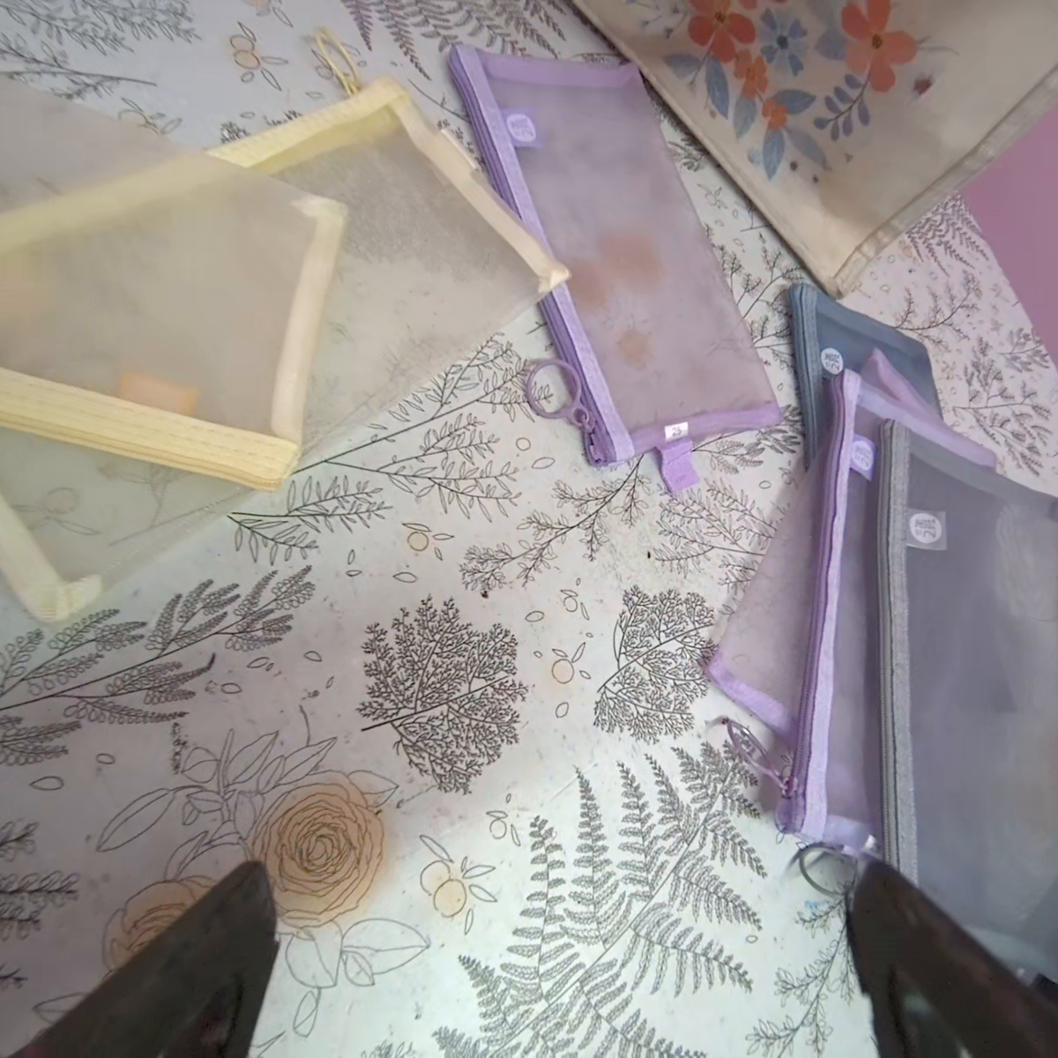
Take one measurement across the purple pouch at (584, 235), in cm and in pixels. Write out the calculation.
True size: about 22.9 cm
Edge pixels: (509, 56), (689, 486)
Size in the image = sqrt((689 - 509)^2 + (486 - 56)^2) = 466 px
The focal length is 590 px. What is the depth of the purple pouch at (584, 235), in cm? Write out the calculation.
Depth = focal length * true size / size in the image = 590 * 22.9 / 466 = 29.0 cm
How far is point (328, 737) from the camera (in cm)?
19.0
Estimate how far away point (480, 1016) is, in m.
0.18
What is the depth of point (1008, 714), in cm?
31.2
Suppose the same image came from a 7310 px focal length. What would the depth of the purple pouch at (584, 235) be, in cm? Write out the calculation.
Depth = focal length * true size / size in the image = 7310 * 22.9 / 466 = 359.2 cm
